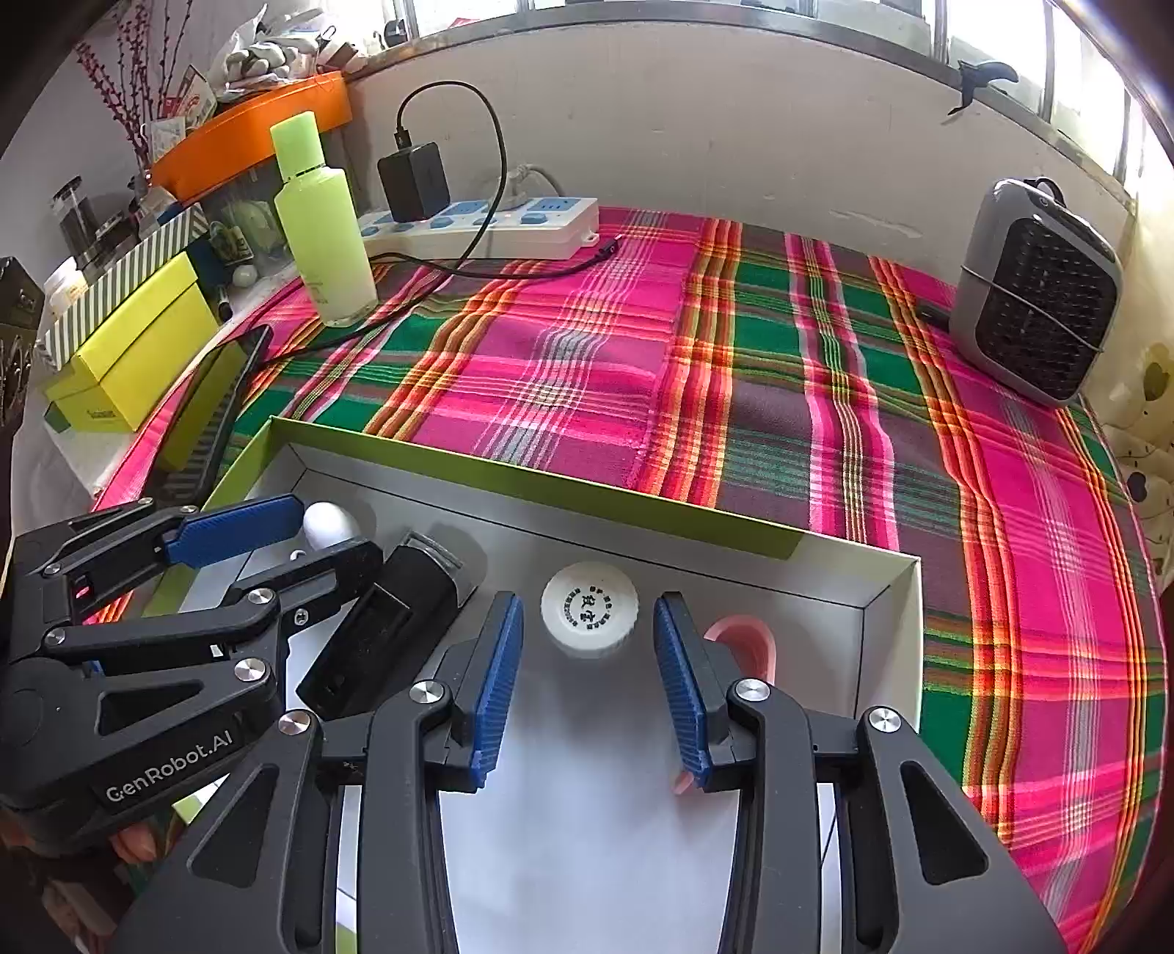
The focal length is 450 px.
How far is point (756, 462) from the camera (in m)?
0.169
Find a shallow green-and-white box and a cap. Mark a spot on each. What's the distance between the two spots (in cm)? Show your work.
Shallow green-and-white box: pixel (577, 849), depth ≈ 9.6 cm
Cap: pixel (588, 601), depth ≈ 12.1 cm
Offset in the image plane ≈ 6.9 cm
Depth offset = 12.1 − 9.6 = 2.5 cm
Distance = √(offset in the image plane² + depth offset²) = √(6.9² + 2.5²) = 7.3 cm
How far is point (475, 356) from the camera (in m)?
0.221
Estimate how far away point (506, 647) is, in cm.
9.7
